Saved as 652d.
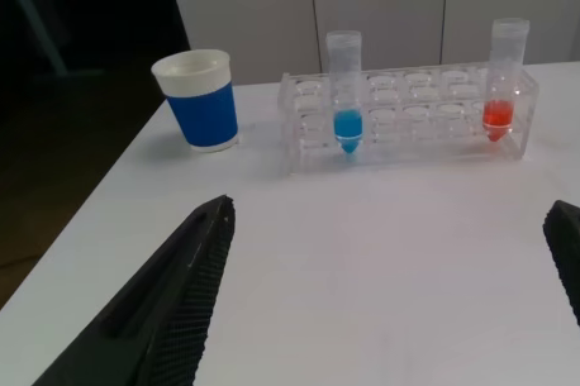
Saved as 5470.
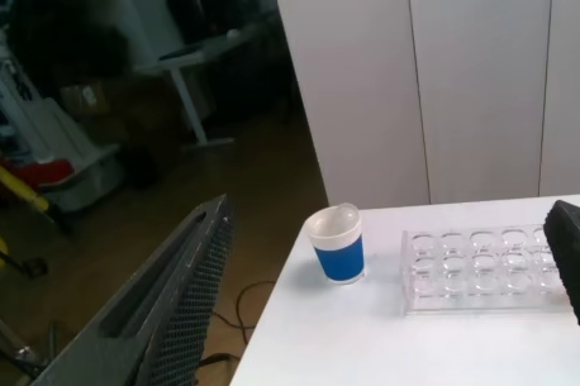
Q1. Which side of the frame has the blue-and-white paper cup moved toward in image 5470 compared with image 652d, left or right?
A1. Right.

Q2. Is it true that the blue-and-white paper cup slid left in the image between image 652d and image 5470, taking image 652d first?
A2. No.

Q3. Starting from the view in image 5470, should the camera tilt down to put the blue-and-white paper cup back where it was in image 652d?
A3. Yes.

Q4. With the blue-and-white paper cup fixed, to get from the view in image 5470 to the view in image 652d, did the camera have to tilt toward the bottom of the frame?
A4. Yes.

